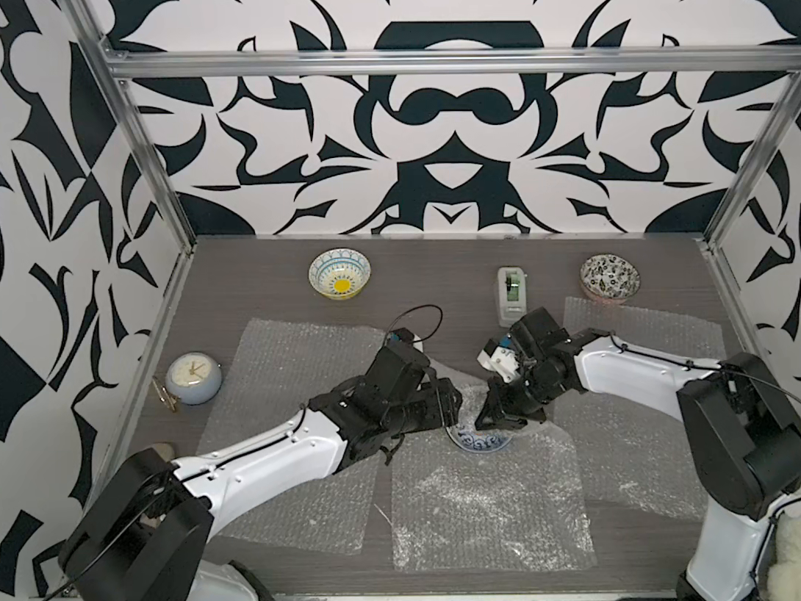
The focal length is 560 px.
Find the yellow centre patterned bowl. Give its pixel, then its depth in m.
(336, 273), 1.143 m
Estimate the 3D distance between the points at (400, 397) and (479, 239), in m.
0.66
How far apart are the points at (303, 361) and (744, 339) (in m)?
0.85
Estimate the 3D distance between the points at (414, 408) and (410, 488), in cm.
20.2
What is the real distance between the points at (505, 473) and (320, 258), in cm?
54.7
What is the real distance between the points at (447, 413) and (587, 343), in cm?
21.2
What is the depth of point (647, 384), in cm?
59.2
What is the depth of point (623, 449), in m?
0.92
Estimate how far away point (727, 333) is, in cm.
108.4
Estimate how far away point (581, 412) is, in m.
0.95
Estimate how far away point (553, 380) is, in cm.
73.4
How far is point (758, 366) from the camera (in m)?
0.54
